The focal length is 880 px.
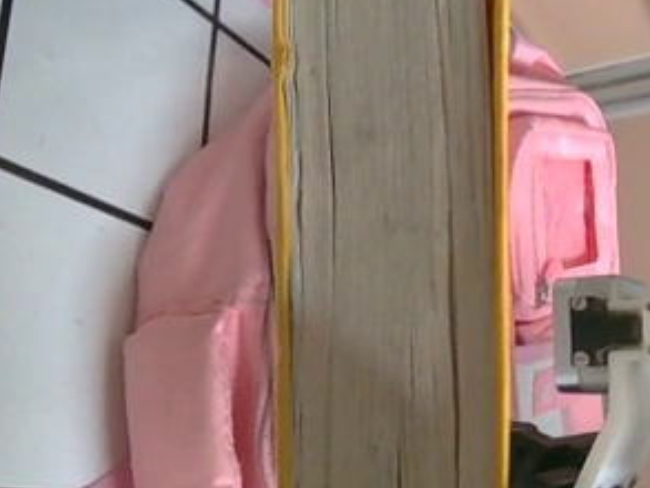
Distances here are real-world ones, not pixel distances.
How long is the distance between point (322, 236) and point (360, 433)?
14 millimetres

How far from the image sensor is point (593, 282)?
0.288 m

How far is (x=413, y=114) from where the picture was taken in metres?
0.061

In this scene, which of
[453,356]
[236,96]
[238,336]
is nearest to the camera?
[453,356]

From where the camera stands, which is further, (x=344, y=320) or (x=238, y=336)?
(x=238, y=336)

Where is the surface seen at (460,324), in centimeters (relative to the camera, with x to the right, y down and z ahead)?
(0.9, 0.6, 6.0)

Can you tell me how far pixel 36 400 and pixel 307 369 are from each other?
0.778ft

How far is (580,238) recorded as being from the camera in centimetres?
54.9

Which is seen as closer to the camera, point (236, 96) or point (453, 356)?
point (453, 356)

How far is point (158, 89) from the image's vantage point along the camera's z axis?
0.346 metres

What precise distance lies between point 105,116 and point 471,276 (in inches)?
10.94

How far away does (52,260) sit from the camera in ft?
0.951

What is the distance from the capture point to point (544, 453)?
0.298 meters

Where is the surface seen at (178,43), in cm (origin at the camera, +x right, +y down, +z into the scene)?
(-5.8, -8.0, 35.9)

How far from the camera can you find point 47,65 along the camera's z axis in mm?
299

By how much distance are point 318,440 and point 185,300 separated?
0.239 m

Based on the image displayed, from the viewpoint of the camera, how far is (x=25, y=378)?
0.275 meters

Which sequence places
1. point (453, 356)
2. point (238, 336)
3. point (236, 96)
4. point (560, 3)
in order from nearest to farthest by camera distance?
point (453, 356) → point (238, 336) → point (236, 96) → point (560, 3)

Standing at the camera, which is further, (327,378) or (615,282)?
(615,282)

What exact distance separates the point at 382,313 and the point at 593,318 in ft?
0.785

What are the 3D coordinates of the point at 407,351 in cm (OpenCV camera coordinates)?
(0.6, 0.7, 6.0)

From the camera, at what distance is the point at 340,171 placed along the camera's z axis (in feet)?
0.202
